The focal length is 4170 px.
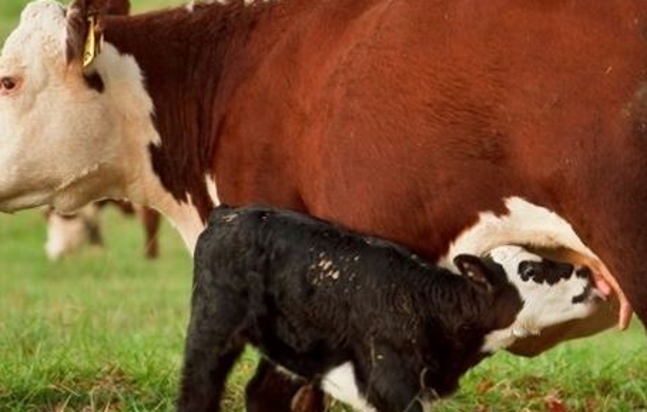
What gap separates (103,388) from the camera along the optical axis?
742 inches

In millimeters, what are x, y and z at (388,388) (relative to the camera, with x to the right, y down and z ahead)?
(226, 635, 14499)

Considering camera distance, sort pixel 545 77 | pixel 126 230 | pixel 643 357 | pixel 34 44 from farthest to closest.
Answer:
pixel 126 230 → pixel 643 357 → pixel 34 44 → pixel 545 77

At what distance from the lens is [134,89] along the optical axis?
17.5m

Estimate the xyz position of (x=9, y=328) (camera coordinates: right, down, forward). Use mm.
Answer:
(-1746, 681, 23183)

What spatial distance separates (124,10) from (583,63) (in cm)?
511

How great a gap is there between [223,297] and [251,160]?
1.38m

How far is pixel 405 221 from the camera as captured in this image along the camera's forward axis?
50.0ft

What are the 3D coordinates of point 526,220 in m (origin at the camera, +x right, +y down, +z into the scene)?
(0.71, 0.05, 14.57)

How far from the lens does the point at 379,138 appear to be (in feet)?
49.9

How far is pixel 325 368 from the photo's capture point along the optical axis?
588 inches

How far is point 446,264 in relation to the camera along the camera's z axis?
15339 mm

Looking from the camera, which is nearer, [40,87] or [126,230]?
[40,87]

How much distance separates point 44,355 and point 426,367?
569 centimetres

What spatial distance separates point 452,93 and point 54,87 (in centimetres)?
296

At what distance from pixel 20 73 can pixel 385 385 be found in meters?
3.31

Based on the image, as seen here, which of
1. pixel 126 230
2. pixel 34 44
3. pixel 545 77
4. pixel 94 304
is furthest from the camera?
pixel 126 230

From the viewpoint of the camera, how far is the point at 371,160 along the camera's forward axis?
1526 centimetres

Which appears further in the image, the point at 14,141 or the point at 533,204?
the point at 14,141

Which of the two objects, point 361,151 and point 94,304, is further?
point 94,304

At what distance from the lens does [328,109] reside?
1567cm

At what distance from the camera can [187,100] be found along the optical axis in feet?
56.7

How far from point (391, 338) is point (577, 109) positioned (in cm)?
122
